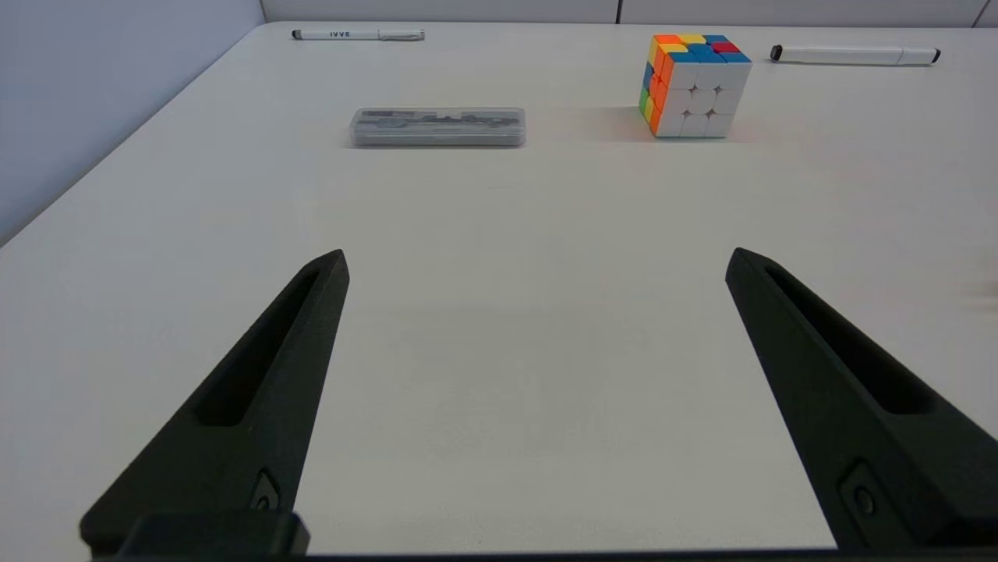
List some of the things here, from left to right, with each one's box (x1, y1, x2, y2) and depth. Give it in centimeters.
1. clear plastic case: [350, 108, 526, 147]; 36.4 cm
2. rubik's cube: [639, 34, 752, 137]; 34.5 cm
3. white marker: [770, 44, 941, 66]; 48.6 cm

